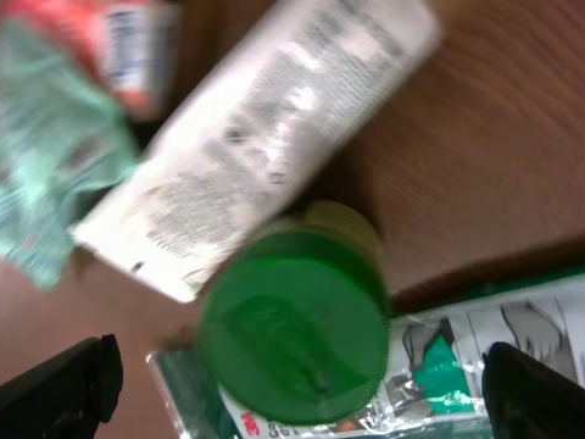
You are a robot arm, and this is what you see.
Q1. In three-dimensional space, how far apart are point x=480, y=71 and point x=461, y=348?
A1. 12.8 cm

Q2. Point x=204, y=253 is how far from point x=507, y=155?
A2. 15.0 cm

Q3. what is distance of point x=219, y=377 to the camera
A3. 13.8 cm

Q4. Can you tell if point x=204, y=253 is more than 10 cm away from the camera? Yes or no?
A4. Yes

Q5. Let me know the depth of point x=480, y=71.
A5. 17.5 cm

